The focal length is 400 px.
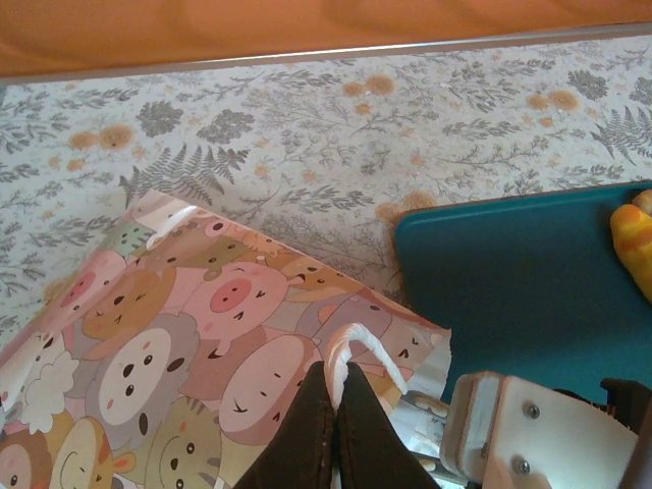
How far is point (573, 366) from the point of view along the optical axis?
0.380 m

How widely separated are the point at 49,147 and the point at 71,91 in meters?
0.097

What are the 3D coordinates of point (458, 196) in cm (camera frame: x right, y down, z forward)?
(15.8, -5.7, 47.4)

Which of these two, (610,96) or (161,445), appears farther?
(610,96)

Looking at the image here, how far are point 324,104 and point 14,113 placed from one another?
15.75 inches

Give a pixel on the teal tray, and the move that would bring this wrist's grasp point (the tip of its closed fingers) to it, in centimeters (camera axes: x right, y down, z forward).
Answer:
(509, 295), offset (18.9, 2.2, 31.6)

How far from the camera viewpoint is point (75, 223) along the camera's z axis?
0.437m

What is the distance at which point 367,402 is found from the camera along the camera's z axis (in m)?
0.070

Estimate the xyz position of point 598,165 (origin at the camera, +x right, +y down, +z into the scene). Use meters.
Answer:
(0.348, -0.100, 0.503)

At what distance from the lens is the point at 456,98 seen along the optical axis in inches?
21.64

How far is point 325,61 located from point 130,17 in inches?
10.47

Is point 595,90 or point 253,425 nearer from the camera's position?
point 253,425

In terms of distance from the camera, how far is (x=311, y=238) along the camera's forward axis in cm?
44.0

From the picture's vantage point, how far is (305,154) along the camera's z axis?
49.4 cm

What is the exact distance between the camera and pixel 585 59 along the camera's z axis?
0.599m

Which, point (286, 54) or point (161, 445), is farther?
point (286, 54)

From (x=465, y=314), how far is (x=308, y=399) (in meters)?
0.361

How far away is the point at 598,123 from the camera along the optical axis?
53.7cm
